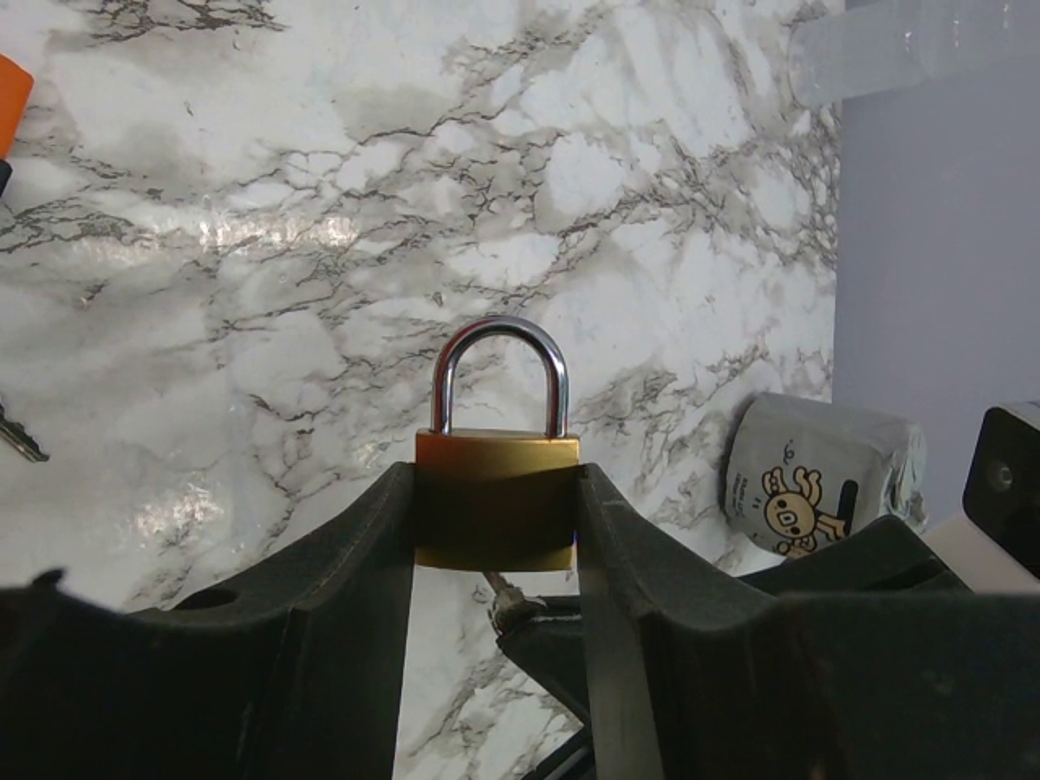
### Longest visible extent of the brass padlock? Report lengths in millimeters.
56 mm.

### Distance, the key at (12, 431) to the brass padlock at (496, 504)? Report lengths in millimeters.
151 mm.

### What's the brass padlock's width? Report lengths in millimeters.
35 mm.

